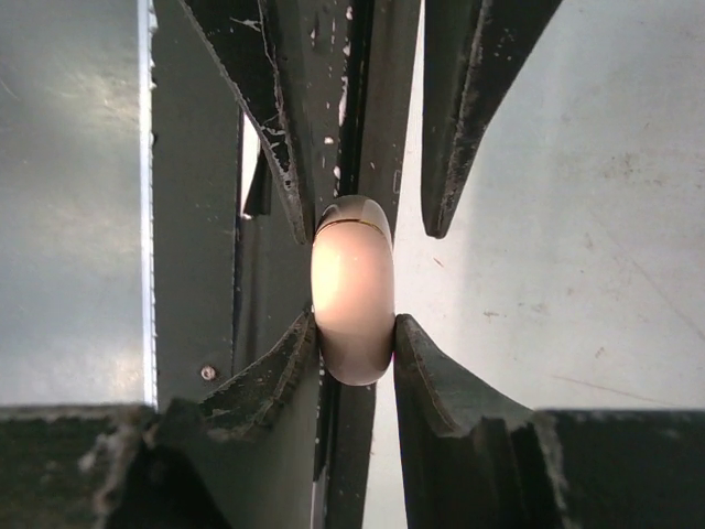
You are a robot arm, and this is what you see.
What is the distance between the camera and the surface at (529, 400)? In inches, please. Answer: approximately 10.2 in
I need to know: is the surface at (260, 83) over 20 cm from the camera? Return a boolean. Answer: false
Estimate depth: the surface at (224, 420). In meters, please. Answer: approximately 0.070 m
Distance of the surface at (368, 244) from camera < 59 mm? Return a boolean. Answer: false
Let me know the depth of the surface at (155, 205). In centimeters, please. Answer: approximately 29.3 cm
